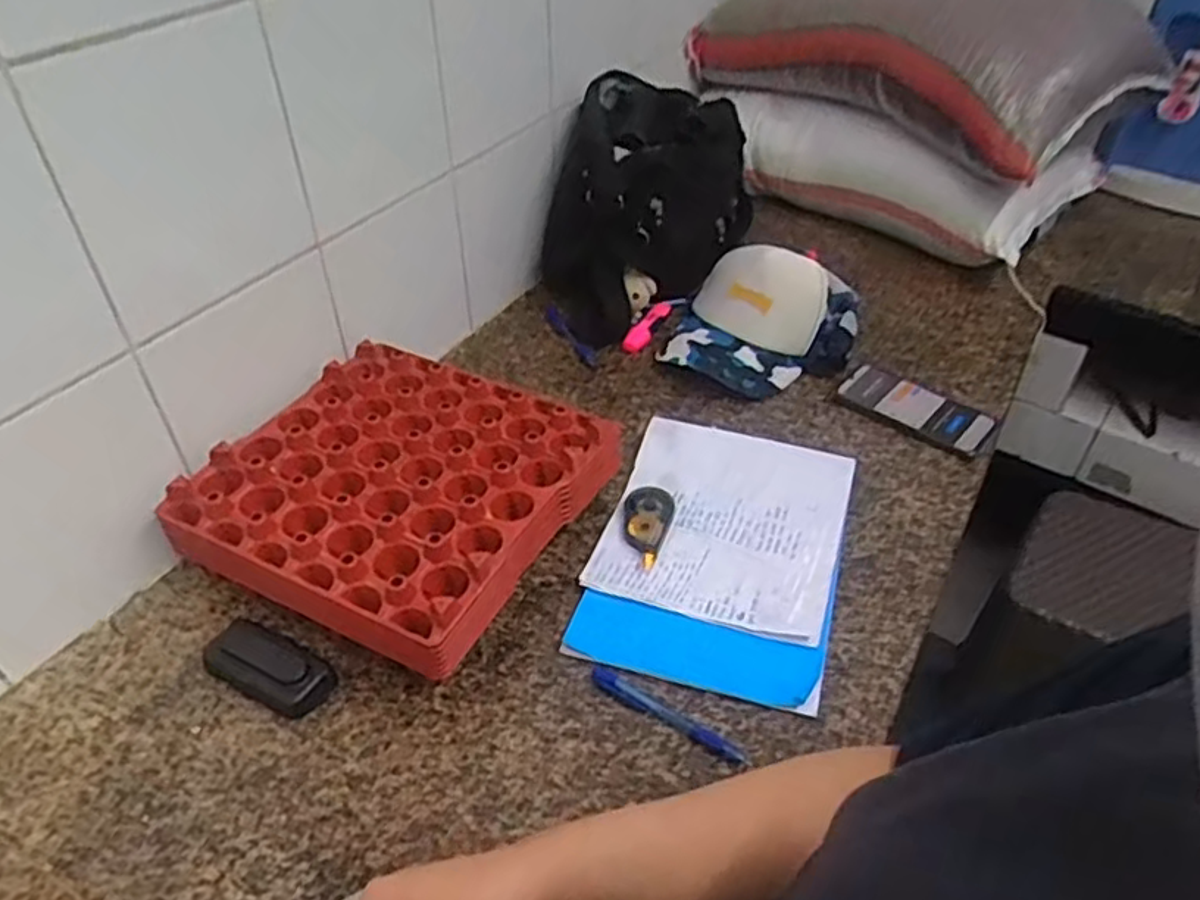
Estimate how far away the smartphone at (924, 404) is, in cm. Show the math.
Opposite edges: (843, 380), (989, 441)
Physical span across the line of sight ≈ 17.8 cm
Span in the image = sqrt((989 - 843)^2 + (441 - 380)^2) = 158 px
Focal length ≈ 830 px
Distance = focal length * physical span / span in the image = 830 * 17.8 / 158 = 93.5 cm
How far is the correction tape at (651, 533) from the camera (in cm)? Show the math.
Opposite edges: (671, 495), (643, 568)
Physical span across the line of sight ≈ 7.3 cm
Span in the image = sqrt((671 - 643)^2 + (568 - 495)^2) = 78 px
Distance = focal length * physical span / span in the image = 830 * 7.3 / 78 = 77.7 cm
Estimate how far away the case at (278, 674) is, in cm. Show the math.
Opposite edges: (212, 638), (326, 700)
Physical span across the line of sight ≈ 10.4 cm
Span in the image = sqrt((326 - 212)^2 + (700 - 638)^2) = 130 px
Distance = focal length * physical span / span in the image = 830 * 10.4 / 130 = 66.4 cm
